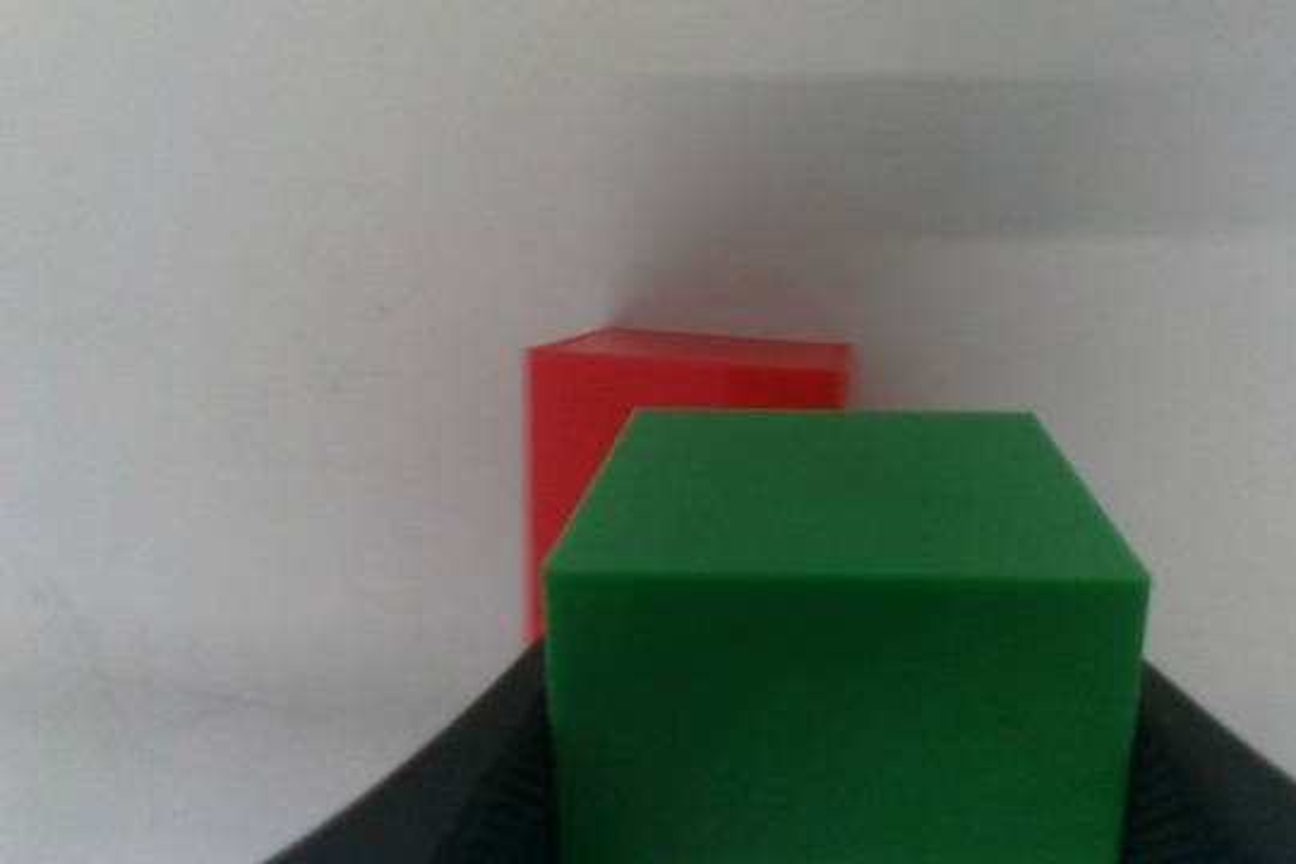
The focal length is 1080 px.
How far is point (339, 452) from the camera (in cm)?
22.4
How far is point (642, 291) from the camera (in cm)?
21.4
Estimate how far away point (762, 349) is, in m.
0.20
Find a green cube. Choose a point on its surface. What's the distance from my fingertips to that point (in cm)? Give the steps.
Where the fingertips would meet: pixel (819, 730), depth ≈ 11.9 cm
Green cube: pixel (846, 584), depth ≈ 9.6 cm
Ahead = object depth − fingertip depth = 9.6 − 11.9 = -2.3 cm
Right of the fingertips ≈ 0.1 cm
Down from the fingertips ≈ -1.9 cm
Distance = √(ahead² + right² + down²) = √((-2.3)² + 0.1² + (-1.9)²) = 3.0 cm
